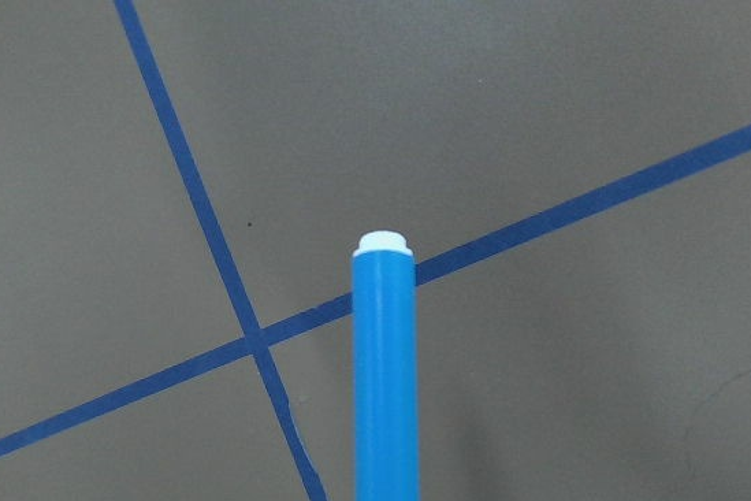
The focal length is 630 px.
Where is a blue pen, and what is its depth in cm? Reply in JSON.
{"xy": [383, 267], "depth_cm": 15.0}
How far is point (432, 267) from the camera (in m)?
0.303
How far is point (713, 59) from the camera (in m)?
0.262
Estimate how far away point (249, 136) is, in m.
0.321
